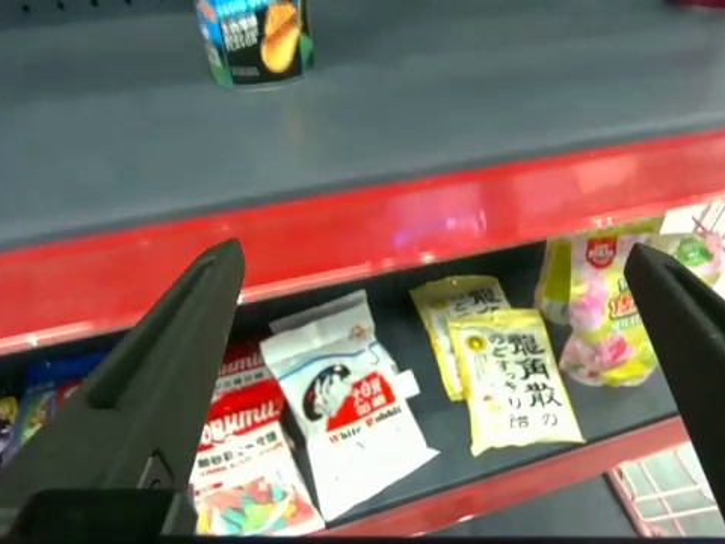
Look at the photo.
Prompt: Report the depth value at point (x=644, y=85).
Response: 291mm

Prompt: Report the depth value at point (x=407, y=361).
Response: 655mm

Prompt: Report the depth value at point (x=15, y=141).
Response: 283mm

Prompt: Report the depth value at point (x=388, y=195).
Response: 232mm

